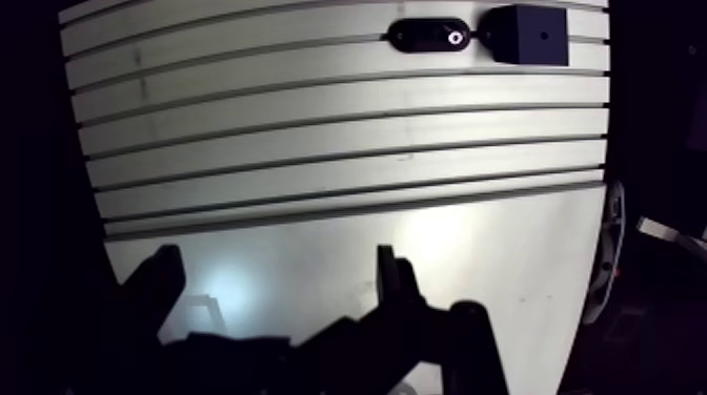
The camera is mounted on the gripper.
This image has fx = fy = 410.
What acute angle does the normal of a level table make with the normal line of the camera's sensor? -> 19 degrees
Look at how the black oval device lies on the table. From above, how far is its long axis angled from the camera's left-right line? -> 7 degrees
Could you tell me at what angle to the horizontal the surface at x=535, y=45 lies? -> 2 degrees
